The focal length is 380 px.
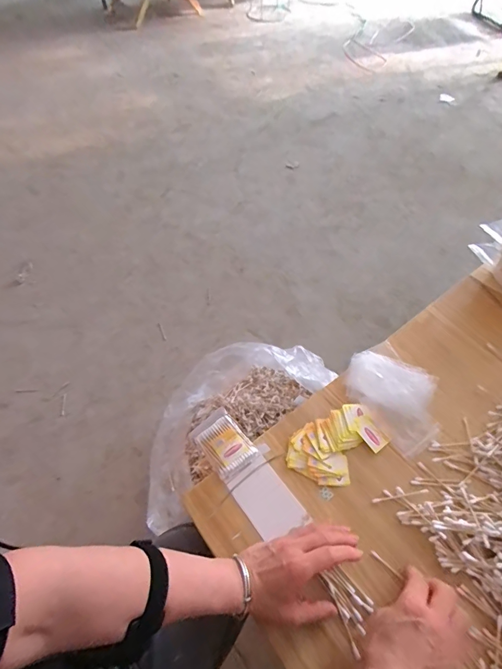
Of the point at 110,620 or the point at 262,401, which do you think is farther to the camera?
the point at 262,401

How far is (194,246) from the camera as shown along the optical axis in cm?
154.5

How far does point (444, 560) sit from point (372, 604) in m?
0.094

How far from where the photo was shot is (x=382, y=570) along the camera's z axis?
431mm

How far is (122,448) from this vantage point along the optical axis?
41.33 inches

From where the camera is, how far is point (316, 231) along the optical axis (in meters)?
1.618

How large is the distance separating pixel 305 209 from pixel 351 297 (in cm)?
63.8

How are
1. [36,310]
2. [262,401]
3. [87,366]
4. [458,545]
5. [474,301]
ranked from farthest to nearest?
[36,310] > [87,366] > [262,401] > [474,301] > [458,545]

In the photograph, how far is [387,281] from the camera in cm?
130.3

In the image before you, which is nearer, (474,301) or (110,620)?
(110,620)

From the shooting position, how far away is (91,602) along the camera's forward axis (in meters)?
0.297

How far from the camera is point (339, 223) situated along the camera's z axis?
1626 millimetres

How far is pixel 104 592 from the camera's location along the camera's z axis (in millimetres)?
304

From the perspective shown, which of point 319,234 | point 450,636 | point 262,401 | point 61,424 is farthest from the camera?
point 319,234

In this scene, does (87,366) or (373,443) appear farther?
(87,366)

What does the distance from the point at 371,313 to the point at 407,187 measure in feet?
2.392

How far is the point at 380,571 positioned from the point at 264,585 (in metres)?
0.139

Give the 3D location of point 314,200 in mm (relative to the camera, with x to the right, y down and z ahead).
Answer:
(296, -626, 1776)

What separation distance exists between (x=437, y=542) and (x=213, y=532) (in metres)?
0.264

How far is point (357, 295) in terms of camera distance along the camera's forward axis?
129.7 cm

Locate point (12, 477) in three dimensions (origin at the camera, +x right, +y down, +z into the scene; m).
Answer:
(-0.635, 0.382, 1.013)

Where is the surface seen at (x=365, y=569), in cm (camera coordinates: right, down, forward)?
(13.0, 26.8, 43.3)

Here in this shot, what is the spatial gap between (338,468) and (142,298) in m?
1.066
